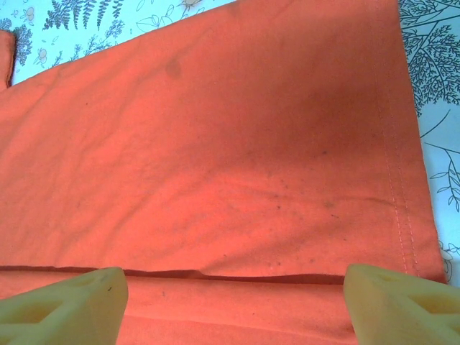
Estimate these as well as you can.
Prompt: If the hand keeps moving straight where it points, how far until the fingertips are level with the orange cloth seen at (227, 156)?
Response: 124 mm

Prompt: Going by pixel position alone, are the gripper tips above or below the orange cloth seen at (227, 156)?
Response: below

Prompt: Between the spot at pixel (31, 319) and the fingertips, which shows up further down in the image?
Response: the spot at pixel (31, 319)

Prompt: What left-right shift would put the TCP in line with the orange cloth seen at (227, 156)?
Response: 4 mm left

